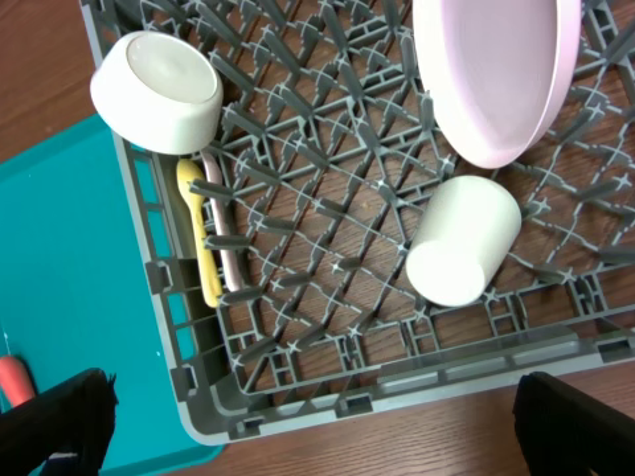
Along the camera's viewing axis, point x=237, y=357 is three hundred sixty-six millimetres out.
The distance from the camera to point x=281, y=70 is four hundred forty-nine millimetres.
Compared with point x=434, y=24, point x=57, y=105 is farther from the lens by one hundred ninety-five millimetres.
As the crow flies, point x=57, y=105 to point x=434, y=24 is four hundred sixty-eight millimetres.
Looking through the camera, point x=468, y=296 is about two hundred ninety-eight millimetres away.
The depth of point x=271, y=296 is four hundred thirty-seven millimetres.
